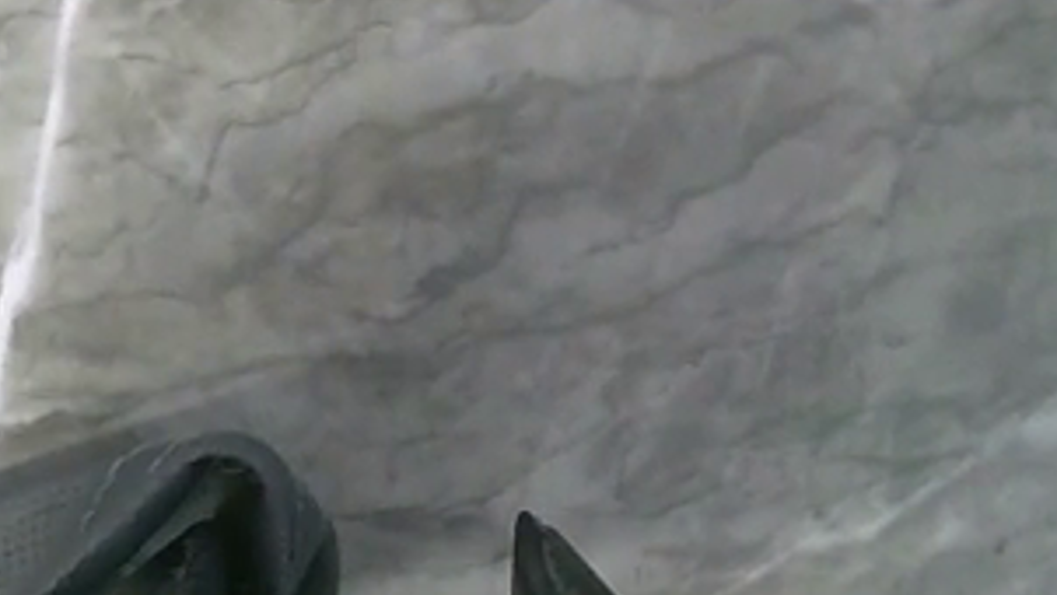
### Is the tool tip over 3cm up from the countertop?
No.

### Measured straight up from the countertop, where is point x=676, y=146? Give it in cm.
0.0cm.

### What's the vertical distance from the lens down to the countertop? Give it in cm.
14.9cm.

